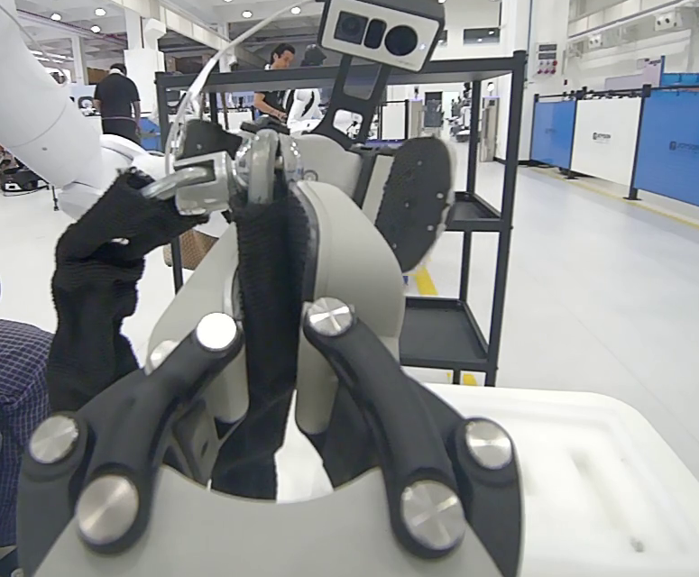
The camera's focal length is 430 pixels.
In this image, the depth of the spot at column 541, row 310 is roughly 2.2 metres.
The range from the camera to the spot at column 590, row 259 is 2.9 metres.
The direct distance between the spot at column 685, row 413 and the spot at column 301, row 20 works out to 6.0 metres.
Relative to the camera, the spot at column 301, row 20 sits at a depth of 5.5 metres.
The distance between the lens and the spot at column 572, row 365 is 1.8 metres.
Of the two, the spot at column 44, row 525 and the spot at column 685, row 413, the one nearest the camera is the spot at column 44, row 525.
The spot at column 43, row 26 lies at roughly 5.0 metres from the camera.
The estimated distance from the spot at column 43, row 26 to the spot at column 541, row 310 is 7.0 metres.
